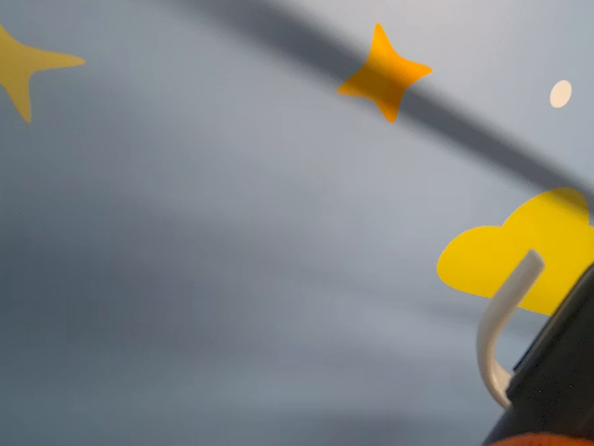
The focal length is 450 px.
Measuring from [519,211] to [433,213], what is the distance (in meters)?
0.09

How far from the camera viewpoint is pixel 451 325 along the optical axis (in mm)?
426

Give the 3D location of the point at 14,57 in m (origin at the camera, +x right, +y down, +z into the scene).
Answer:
(-0.126, -0.071, 0.252)

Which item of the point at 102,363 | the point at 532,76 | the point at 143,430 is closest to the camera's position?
the point at 532,76

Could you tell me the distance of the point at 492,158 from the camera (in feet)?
1.12

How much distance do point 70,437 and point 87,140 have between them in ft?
0.73

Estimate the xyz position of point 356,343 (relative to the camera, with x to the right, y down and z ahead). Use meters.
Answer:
(0.056, 0.104, 0.403)

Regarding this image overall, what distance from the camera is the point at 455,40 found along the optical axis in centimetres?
28.8

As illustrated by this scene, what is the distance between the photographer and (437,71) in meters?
0.30

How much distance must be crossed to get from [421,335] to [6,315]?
1.037ft

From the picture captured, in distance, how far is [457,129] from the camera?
32.1 centimetres

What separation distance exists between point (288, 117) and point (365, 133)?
5.4cm

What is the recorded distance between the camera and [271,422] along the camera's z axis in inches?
16.76

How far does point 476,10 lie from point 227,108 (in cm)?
16.7

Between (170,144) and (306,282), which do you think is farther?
(306,282)

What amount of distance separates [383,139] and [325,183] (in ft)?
0.16

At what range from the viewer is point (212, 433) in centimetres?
41.1

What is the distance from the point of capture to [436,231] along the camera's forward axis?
0.36 meters

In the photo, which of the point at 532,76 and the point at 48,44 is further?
the point at 532,76

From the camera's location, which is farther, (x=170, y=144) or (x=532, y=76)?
(x=532, y=76)

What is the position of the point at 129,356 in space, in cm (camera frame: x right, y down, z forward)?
(-11.4, 9.0, 34.8)

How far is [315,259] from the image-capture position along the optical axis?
0.35 m

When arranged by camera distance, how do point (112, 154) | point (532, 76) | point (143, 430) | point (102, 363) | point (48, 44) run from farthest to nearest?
point (143, 430)
point (102, 363)
point (532, 76)
point (112, 154)
point (48, 44)
